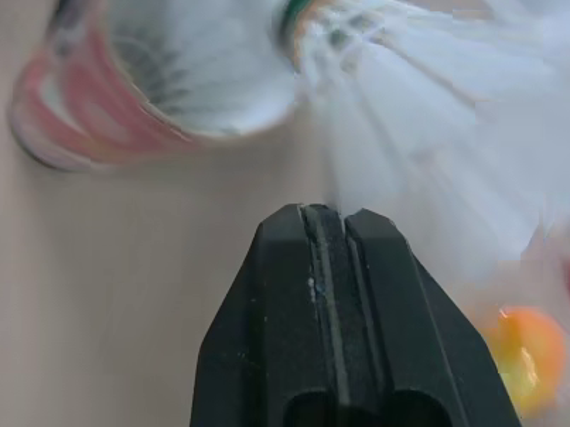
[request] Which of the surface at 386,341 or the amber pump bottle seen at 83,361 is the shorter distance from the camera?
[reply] I don't see an amber pump bottle.
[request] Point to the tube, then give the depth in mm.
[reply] 89,99, 157 millimetres
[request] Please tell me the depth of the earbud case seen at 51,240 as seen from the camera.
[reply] I can't tell, because I don't see any earbud case.
